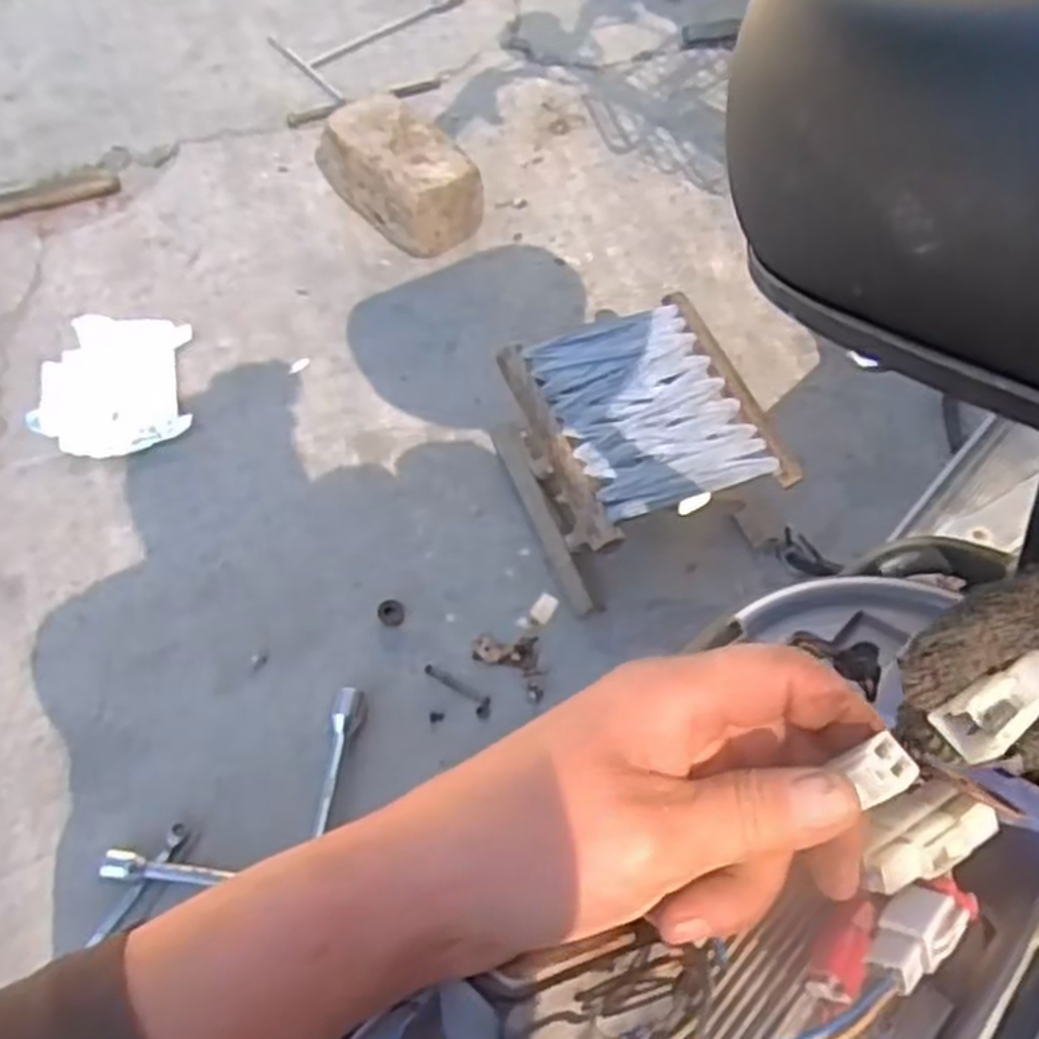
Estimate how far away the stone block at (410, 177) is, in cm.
116.0
